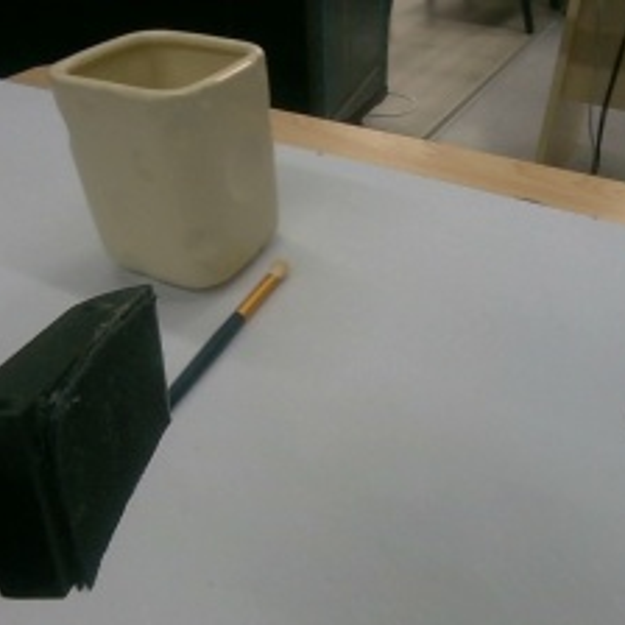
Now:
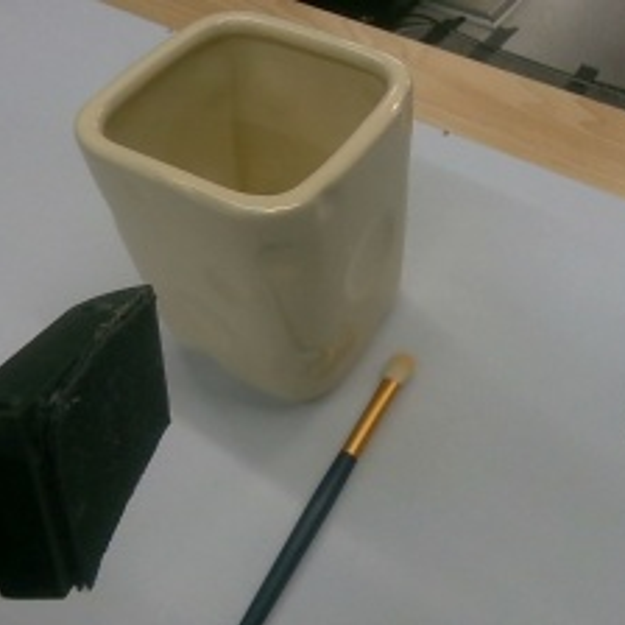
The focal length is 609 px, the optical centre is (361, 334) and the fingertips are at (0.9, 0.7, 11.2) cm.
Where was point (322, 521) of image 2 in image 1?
[218, 353]
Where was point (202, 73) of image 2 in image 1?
[133, 65]
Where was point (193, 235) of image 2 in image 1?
[123, 127]
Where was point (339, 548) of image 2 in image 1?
[235, 372]
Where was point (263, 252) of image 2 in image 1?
[168, 128]
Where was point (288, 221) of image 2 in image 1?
[182, 105]
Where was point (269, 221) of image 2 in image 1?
[170, 103]
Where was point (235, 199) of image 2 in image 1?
[148, 91]
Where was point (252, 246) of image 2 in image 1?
[161, 124]
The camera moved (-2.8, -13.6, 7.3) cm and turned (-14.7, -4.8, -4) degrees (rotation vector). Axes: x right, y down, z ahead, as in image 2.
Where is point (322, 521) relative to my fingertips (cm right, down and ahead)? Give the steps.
Match in image 1: (218, 353)
Lens distortion: small
Corrected for the turn = (218, 353) rotated by (14.7, 4.8, 4) degrees = (273, 187)
Shift in y = 187 - 521 = -334 px
Pixels from centre = 187 - 334 = -147 px
Depth = (focal length × move down - pixels from centre × move ahead) / shift = (609 × (-13.6) - (-147) × 7.3) / (-334) = (-8282.4 - (-1073.1)) / (-334) = -7209.3 / (-334) = 21.6 cm
Right of the camera = (x - centre x) × depth / focal length = (322 - 361) × 21.6 / 609 = -1.4 cm
Down from the camera = (y - centre y) × depth / focal length = (521 - 334) × 21.6 / 609 = 6.6 cm
Offset = (right, down, depth) - fingertips = (-1.4, 6.6, 21.6) - (0.9, 0.7, 11.2) = (-2.3, 5.9, 10.4) cm
Would closing now pinch that exact spot? no
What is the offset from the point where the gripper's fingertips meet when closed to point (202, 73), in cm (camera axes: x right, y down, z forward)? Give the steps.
Match in image 1: (133, 65)
Lens distortion: small
Corrected for the turn = (133, 65) rotated by (14.7, 4.8, 4) degrees = (184, -156)
Shift in y = -156 - 73 = -229 px
Pixels from centre = -156 - 334 = -490 px
Depth = (focal length × move down - pixels from centre × move ahead) / shift = (609 × (-13.6) - (-490) × 7.3) / (-229) = (-8282.4 - (-3577)) / (-229) = -4705.4 / (-229) = 20.5 cm
Right of the camera = (x - centre x) × depth / focal length = (202 - 361) × 20.5 / 609 = -5.4 cm
Down from the camera = (y - centre y) × depth / focal length = (73 - 334) × 20.5 / 609 = -8.8 cm
Offset = (right, down, depth) - fingertips = (-5.4, -8.8, 20.5) - (0.9, 0.7, 11.2) = (-6.3, -9.5, 9.3) cm
Would closing now pinch that exact spot? no
